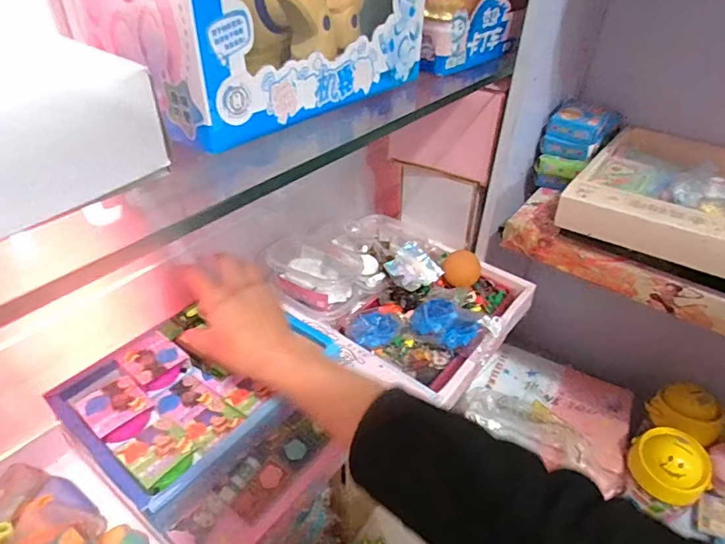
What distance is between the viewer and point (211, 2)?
27.3 cm

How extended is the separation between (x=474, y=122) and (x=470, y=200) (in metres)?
0.108

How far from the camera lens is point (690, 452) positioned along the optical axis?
0.687m

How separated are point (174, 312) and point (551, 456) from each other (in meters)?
0.634

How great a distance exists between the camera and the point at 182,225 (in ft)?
0.898

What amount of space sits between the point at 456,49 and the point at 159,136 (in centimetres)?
33.3

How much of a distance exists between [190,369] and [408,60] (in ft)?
1.250

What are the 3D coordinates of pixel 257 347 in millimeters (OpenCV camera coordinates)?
(-87, 63, 399)

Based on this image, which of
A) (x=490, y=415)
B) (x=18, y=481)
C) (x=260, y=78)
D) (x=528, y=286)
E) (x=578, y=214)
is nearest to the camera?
(x=260, y=78)

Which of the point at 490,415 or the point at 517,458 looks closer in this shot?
the point at 517,458

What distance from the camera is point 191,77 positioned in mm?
291

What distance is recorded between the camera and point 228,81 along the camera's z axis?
30.3 cm

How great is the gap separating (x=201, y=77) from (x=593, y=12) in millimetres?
655

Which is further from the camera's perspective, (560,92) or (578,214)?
(560,92)

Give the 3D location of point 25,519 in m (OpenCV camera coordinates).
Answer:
(-0.285, 0.210, 0.411)

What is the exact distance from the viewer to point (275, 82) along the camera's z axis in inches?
13.04

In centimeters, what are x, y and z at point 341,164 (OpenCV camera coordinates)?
(-3.1, -16.7, 73.6)

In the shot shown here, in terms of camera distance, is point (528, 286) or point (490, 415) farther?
point (490, 415)

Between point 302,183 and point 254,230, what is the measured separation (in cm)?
11.2

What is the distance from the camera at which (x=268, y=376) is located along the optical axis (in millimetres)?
385

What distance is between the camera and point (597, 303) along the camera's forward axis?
3.008 ft

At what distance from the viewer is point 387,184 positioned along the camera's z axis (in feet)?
2.600

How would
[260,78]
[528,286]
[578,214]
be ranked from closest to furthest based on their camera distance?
[260,78] < [578,214] < [528,286]
